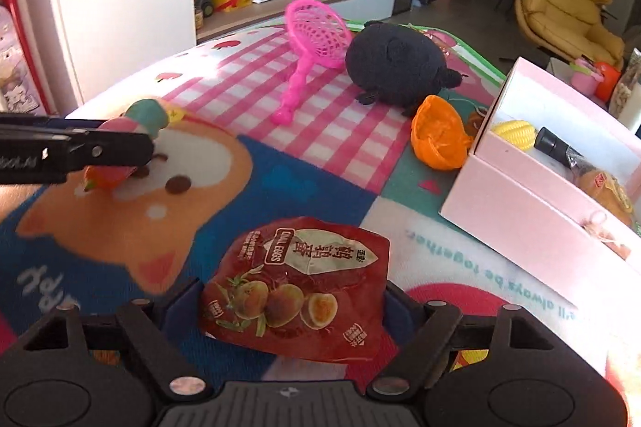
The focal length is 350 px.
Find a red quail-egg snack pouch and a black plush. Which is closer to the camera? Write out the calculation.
Red quail-egg snack pouch: pixel (298, 285), depth ~ 12.1 cm
Black plush: pixel (395, 67), depth ~ 24.5 cm
Depths: 12.1 < 24.5
Closer to the camera: red quail-egg snack pouch
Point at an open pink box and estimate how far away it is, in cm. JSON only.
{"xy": [529, 187], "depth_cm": 15.0}
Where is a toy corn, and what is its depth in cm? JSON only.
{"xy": [513, 132], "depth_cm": 22.9}
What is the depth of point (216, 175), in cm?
21.5
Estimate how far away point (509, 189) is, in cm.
15.8
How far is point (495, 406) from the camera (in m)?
0.044
